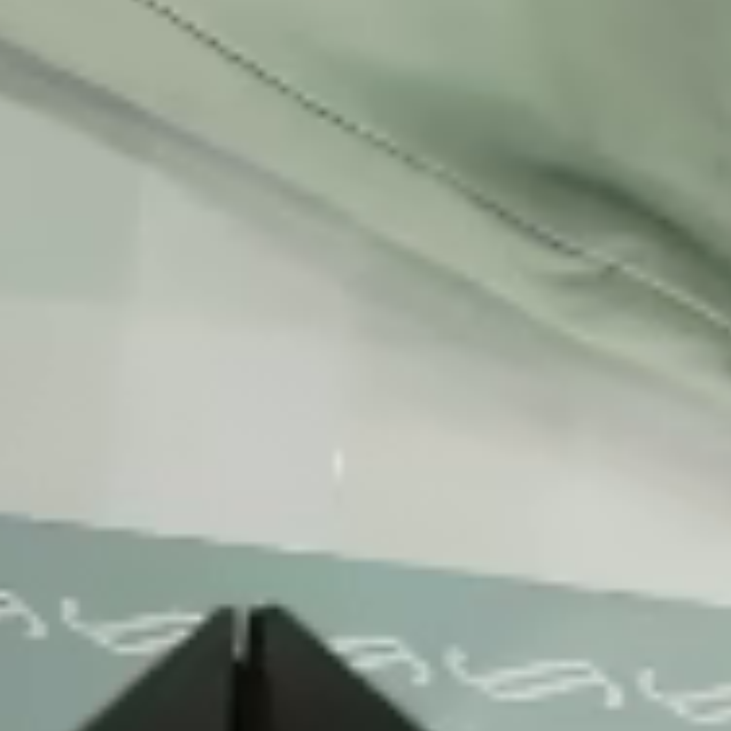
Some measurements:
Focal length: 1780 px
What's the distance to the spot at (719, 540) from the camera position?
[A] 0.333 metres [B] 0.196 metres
A
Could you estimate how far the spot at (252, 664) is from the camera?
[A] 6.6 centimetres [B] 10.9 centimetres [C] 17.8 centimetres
C
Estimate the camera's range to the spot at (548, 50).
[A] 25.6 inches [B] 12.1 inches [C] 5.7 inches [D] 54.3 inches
B
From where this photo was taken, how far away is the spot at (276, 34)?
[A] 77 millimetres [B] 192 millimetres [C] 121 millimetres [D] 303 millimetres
D
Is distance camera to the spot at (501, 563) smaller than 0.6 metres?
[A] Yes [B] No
A
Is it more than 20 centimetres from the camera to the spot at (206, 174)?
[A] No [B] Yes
B
